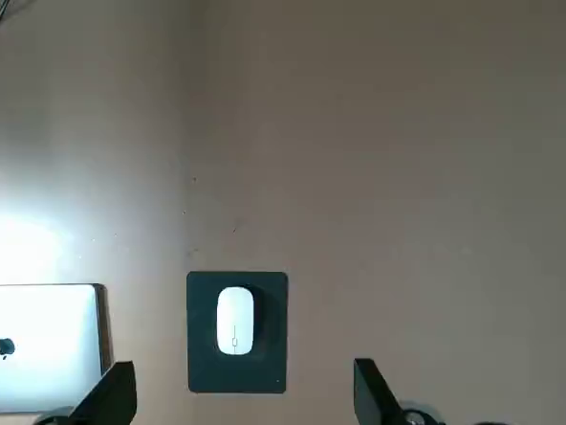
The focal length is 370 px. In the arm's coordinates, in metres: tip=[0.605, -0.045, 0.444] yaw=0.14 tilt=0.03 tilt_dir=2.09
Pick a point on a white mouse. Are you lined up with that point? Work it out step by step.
White mouse: at (235, 301)
Spot straight below the gripper: (266, 240)
Gap right in the image ≈ -0.048 m
Gap up in the image ≈ -0.091 m
Image right, in the arm's axes = (cos(yaw), sin(yaw)) = (cos(0.14), sin(0.14)) = (0.990, 0.140)
Image up, in the arm's axes = (-sin(yaw), cos(yaw)) = (-0.140, 0.990)
Move = gap right × image right + gap up × image up = -0.048 × (0.990, 0.140) + (-0.091) × (-0.140, 0.990) = (-0.035, -0.097) m
New position = tip + move = (0.605, -0.045) + (-0.035, -0.097) = (0.570, -0.142) m
Distance to move = √((-0.035)² + (-0.097)²) = 0.103 m
Lined up (within 0.02 m)? 0.103 ≥ 0.02, so no
